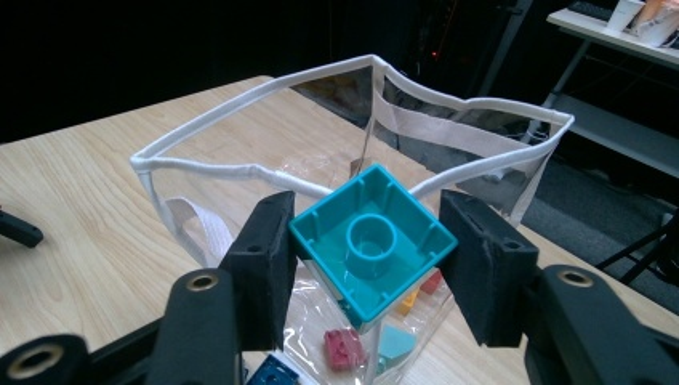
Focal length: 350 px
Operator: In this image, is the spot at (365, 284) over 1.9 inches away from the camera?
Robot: yep
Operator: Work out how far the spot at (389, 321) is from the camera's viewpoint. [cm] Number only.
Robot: 34.8
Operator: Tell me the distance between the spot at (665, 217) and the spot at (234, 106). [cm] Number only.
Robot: 217.0
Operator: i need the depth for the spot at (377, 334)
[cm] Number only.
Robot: 20.6
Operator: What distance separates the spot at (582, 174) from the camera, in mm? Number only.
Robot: 1898
